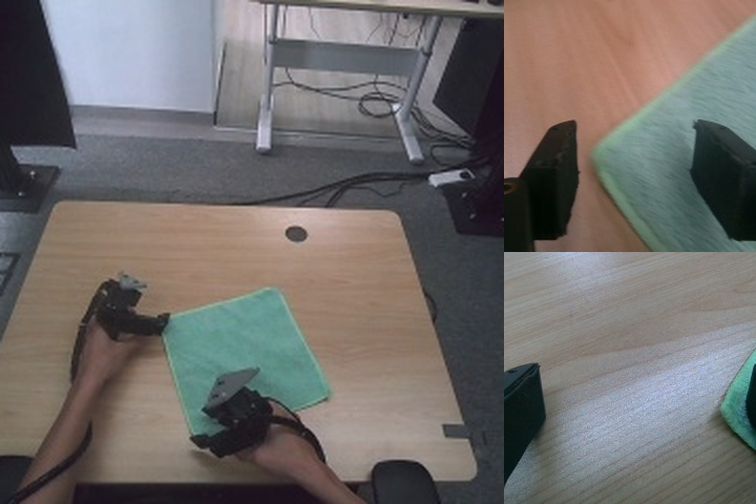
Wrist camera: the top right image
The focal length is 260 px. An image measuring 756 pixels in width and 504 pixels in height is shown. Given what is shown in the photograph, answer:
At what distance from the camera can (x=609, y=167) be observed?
12.4 centimetres

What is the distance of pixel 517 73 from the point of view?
0.492 ft

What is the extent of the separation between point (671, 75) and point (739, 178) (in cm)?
8.4

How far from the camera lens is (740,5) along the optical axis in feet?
0.53

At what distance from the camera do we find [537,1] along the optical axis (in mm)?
174

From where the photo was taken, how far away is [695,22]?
0.516ft

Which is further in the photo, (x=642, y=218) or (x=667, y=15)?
(x=667, y=15)

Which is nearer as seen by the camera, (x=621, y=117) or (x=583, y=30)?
(x=621, y=117)

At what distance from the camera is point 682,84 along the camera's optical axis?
0.460 feet

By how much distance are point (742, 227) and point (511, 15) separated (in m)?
0.18

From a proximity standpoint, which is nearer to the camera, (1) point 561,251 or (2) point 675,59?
(1) point 561,251

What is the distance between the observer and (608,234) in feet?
0.37

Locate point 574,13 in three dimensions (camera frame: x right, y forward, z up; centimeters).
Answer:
(-3.6, 16.6, 7.2)

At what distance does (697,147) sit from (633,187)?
0.04m

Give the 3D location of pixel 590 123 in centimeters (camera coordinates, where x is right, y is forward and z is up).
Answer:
(-2.1, 13.4, 0.1)

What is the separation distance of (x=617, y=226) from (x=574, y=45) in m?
0.10

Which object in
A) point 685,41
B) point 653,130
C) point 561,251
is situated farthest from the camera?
point 685,41

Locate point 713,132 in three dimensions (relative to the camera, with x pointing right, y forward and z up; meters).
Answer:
(0.027, 0.088, -0.002)

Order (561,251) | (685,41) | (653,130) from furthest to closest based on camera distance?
(685,41) → (653,130) → (561,251)

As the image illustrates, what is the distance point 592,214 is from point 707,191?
0.176 ft

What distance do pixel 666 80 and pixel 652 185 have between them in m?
0.06

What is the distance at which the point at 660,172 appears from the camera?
12.2 centimetres

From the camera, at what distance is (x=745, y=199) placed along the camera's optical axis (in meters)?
0.07
